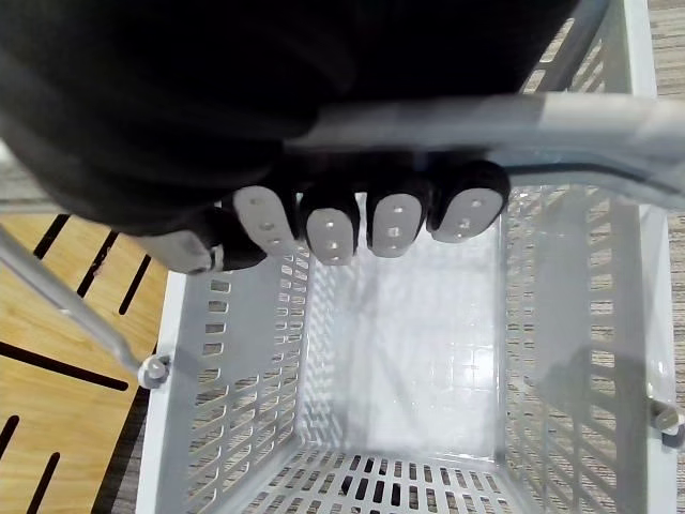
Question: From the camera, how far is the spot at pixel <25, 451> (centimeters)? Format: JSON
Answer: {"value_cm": 48.6}

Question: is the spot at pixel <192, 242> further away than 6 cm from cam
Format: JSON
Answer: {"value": true}

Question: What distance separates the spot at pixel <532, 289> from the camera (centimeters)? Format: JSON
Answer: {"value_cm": 26.3}

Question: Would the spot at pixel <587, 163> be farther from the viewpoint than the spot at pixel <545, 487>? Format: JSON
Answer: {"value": false}

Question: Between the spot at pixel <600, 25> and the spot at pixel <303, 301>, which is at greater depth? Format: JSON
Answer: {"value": "spot at pixel <303, 301>"}

